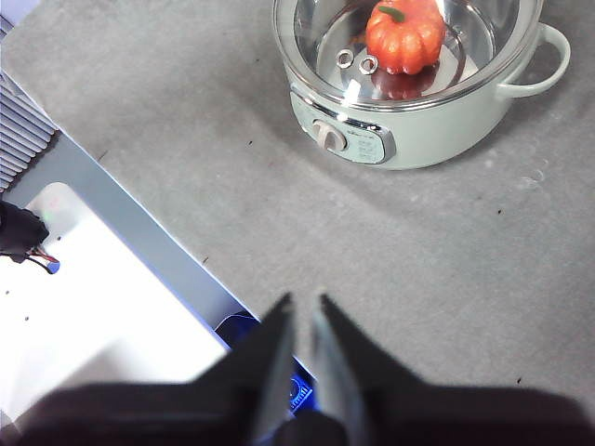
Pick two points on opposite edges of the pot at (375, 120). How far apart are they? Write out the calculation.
Actual size ~ 22.7 cm
Edge pixels: (289, 85), (553, 85)
Size in the image = 553 - 289 = 264 px
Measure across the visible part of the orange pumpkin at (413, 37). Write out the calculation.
Actual size ~ 7.5 cm
Edge pixels: (366, 37), (443, 37)
Size in the image = 443 - 366 = 77 px
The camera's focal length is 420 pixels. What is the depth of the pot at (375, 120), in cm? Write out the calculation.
Depth = focal length * actual size / size in the image = 420 * 22.7 / 264 = 36.1 cm
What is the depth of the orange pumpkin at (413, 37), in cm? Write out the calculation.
Depth = focal length * actual size / size in the image = 420 * 7.5 / 77 = 40.9 cm
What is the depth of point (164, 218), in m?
0.521
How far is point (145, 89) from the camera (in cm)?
59.5
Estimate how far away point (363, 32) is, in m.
0.498
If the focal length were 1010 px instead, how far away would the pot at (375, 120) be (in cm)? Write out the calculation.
Depth = focal length * actual size / size in the image = 1010 * 22.7 / 264 = 86.8 cm
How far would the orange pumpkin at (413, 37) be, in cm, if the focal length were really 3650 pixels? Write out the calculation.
Depth = focal length * actual size / size in the image = 3650 * 7.5 / 77 = 355.5 cm
